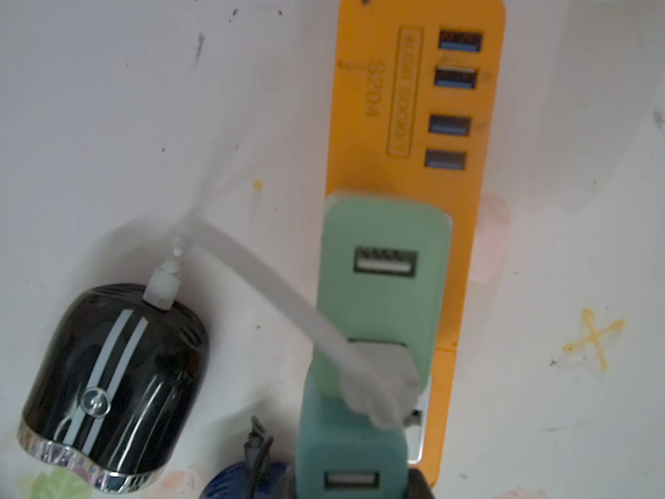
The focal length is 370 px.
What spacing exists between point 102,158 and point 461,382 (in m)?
0.18

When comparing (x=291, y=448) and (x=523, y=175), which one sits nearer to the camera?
(x=523, y=175)

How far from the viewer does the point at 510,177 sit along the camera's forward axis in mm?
146

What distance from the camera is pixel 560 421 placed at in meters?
0.16

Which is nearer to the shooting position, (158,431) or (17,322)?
(158,431)

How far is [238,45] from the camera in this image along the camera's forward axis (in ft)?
0.49

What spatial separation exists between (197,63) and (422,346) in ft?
0.44

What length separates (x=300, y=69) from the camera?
14.9 cm

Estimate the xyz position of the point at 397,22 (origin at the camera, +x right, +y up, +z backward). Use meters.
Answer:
(0.020, 0.063, -0.115)

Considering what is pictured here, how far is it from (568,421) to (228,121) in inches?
7.47

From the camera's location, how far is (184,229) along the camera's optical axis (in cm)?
16.0

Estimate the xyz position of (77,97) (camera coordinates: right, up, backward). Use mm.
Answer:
(-102, 56, -157)

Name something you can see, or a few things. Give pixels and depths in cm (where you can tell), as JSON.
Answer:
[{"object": "darker teal adapter", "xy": [347, 480], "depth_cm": 7.4}, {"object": "orange power strip", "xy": [407, 82], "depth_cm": 11.5}, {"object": "pale green adapter", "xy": [379, 298]}, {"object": "black electric shaver", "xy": [118, 383], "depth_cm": 14.0}]

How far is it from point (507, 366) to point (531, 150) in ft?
0.28

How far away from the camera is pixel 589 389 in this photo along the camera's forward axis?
6.03 inches

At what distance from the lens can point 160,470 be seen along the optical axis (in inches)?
6.04

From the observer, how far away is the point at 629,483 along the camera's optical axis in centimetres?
15.7
